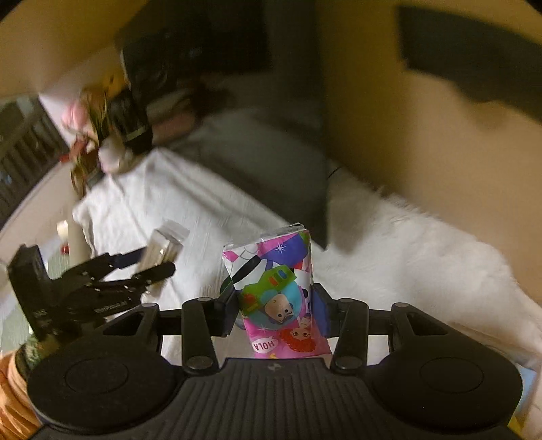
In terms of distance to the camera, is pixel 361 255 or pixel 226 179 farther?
pixel 226 179

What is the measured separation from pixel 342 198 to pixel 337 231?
0.177 ft

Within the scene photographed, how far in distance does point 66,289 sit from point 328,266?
392 mm

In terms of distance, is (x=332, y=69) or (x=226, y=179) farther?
(x=226, y=179)

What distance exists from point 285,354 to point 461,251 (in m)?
0.309

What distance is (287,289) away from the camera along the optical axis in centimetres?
12.5

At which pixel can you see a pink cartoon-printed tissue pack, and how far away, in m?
(276, 298), 0.125 m

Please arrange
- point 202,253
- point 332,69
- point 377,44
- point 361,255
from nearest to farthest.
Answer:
point 377,44 → point 332,69 → point 361,255 → point 202,253

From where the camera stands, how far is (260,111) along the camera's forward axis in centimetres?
28.2

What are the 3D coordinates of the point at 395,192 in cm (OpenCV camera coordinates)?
(18.7, -5.4, 36.1)

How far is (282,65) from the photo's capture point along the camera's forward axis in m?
0.212

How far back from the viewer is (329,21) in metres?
0.240

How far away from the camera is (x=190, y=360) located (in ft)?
0.184

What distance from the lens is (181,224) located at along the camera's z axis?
54.4 centimetres

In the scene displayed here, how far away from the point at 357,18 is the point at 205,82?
0.785ft

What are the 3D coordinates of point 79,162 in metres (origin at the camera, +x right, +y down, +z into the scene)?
(-0.689, -0.227, 0.686)

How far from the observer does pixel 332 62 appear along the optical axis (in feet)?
0.954

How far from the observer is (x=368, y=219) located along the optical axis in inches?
14.64
